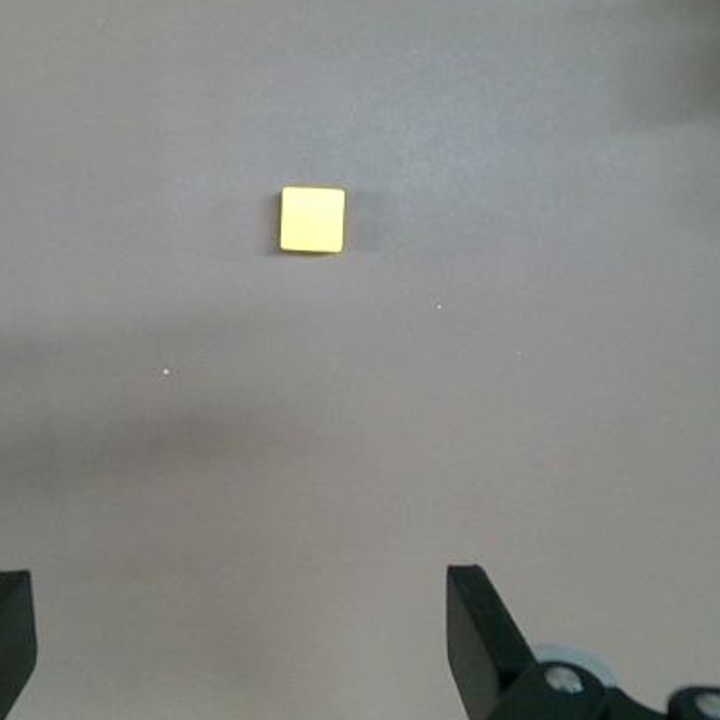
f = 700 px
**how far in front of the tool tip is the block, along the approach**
approx. 40.7 centimeters

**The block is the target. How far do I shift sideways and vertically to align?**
right by 3.5 centimeters; up by 9.5 centimeters

